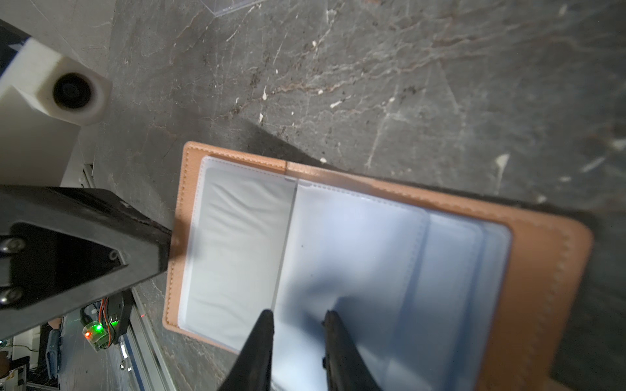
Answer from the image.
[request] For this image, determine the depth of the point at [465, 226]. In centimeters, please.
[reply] 7.1 cm
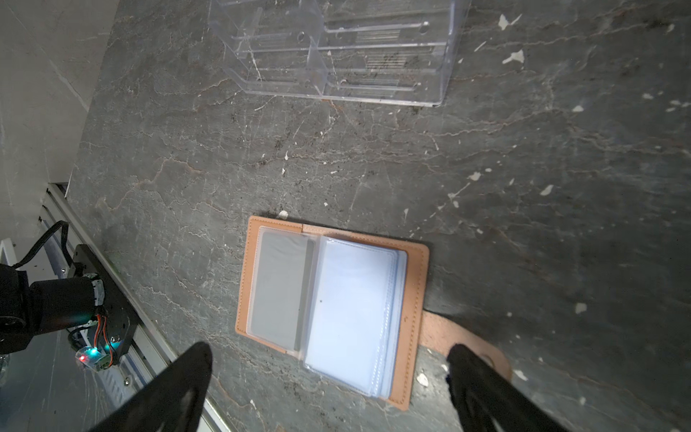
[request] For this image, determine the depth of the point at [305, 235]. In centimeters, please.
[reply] 20.2 cm
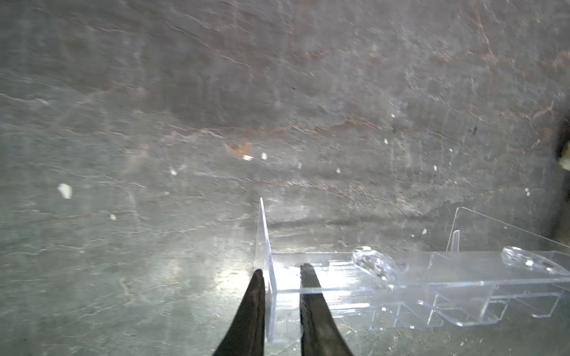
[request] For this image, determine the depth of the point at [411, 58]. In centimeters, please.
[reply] 19.4 cm
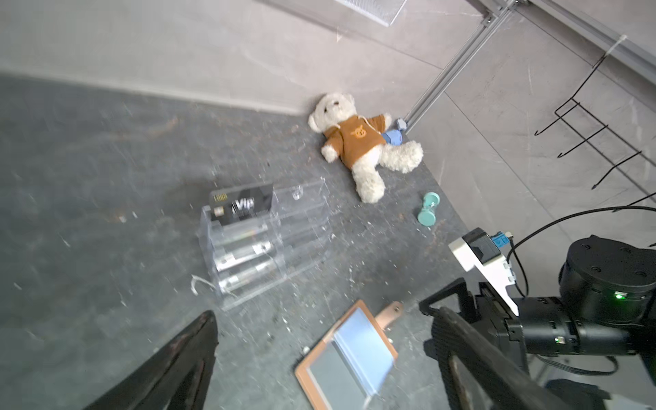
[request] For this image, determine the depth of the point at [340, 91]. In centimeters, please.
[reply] 68.8 cm
